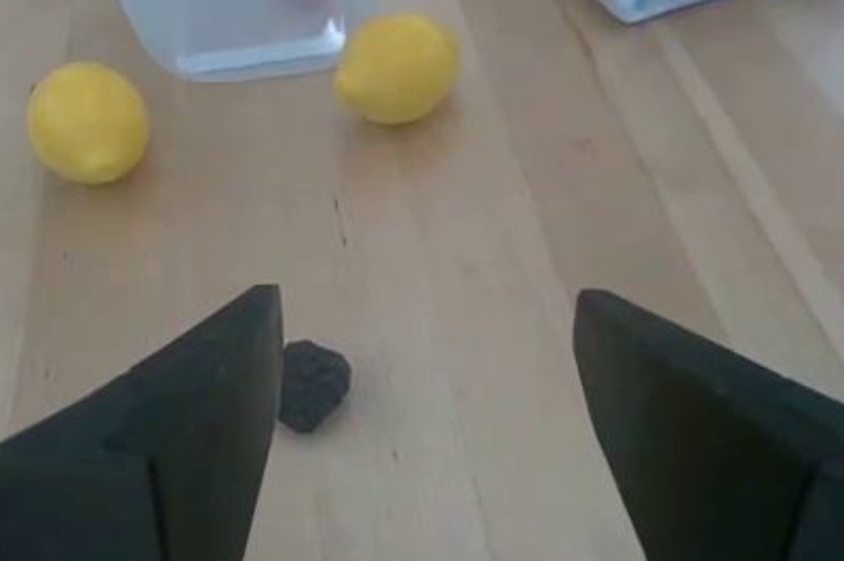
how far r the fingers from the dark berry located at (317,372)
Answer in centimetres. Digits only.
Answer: 10.7
